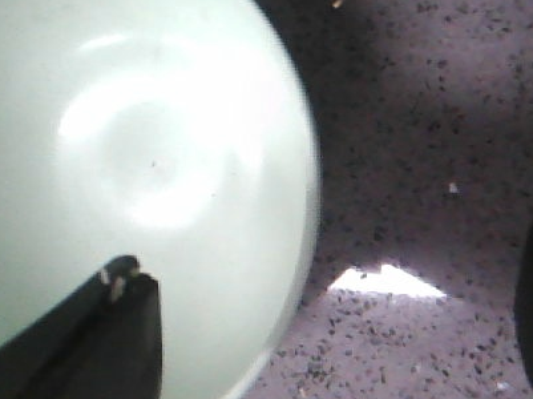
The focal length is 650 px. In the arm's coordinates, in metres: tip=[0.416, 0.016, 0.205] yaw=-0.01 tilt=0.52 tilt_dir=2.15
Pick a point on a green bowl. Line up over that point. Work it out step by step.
Green bowl: pixel (84, 161)
Spot straight below the gripper: (409, 243)
Offset right in the image ≈ -0.106 m
Offset up in the image ≈ 0.027 m
Image right, in the arm's axes = (cos(yaw), sin(yaw)) = (cos(-0.01), sin(-0.01)) = (1.000, -0.010)
Image up, in the arm's axes = (-sin(yaw), cos(yaw)) = (0.010, 1.000)
Move = offset right × image right + offset up × image up = -0.106 × (1.000, -0.010) + 0.027 × (0.010, 1.000) = (-0.106, 0.028) m
Target = tip + move = (0.416, 0.016) + (-0.106, 0.028) = (0.310, 0.044) m
Distance to move = √((-0.106)² + 0.028²) = 0.110 m
Already lined up (within 0.02 m)? 0.110 ≥ 0.02, so no
